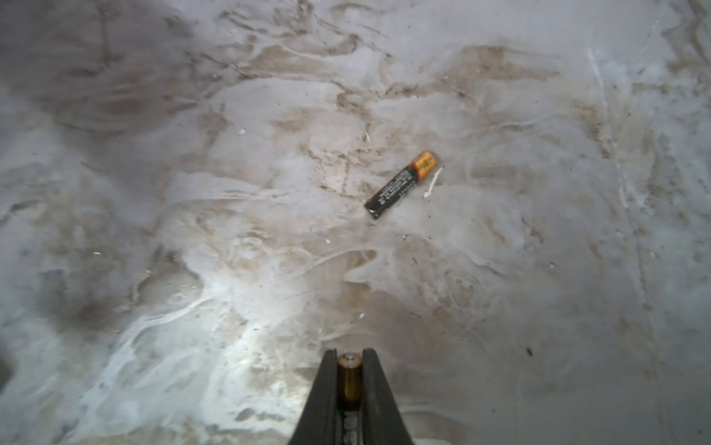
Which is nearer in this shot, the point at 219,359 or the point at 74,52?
the point at 219,359

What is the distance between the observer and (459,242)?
0.439ft

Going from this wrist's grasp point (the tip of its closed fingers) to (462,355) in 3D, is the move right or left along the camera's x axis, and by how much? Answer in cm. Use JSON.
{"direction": "right", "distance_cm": 5.8}

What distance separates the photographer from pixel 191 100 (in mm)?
145

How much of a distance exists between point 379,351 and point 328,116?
12.2 centimetres

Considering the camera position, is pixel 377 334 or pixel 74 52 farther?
pixel 74 52

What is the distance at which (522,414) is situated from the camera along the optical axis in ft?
0.407

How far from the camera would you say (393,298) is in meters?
0.131

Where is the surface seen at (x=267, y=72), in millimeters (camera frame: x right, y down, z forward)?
(-48, -80, 146)

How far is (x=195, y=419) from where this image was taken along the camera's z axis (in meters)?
0.127

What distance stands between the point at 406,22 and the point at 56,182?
0.717 feet

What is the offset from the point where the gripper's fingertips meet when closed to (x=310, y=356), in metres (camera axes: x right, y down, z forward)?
(-0.019, 0.015, 0.034)

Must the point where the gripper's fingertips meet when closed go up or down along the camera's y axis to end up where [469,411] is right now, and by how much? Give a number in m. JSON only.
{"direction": "down", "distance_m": 0.039}

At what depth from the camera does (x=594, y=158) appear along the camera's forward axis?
0.137m

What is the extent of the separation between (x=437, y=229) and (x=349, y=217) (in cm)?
4.8

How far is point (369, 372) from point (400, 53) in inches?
6.04

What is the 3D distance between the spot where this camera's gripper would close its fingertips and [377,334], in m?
0.039

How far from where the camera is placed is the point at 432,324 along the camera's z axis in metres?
0.129

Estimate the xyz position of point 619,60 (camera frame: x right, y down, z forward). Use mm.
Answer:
(155, -85, 143)

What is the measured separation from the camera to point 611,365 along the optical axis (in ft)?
0.413

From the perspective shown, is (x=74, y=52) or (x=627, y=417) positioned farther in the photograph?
(x=74, y=52)

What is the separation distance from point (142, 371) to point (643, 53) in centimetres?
32.0

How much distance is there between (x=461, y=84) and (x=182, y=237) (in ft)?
0.576

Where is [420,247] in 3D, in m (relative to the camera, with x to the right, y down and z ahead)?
(0.038, 0.014, 0.134)

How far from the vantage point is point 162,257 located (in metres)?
0.136
